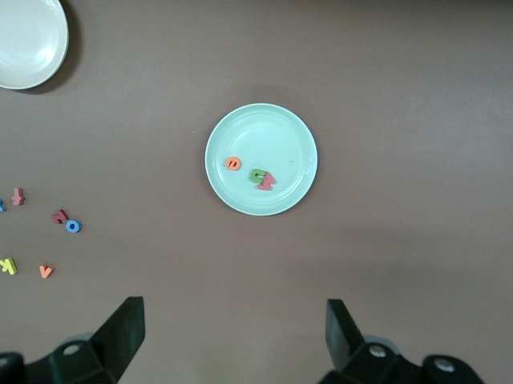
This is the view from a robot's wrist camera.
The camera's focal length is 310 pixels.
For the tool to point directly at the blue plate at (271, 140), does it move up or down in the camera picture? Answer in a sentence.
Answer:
The answer is up.
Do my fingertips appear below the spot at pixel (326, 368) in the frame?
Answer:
No.
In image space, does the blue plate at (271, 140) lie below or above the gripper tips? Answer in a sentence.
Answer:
In the camera image, the blue plate at (271, 140) is above the gripper tips.
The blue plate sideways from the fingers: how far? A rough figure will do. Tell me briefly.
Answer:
Probably 38 mm right.
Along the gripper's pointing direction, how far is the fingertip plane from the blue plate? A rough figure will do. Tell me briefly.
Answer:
413 mm ahead.
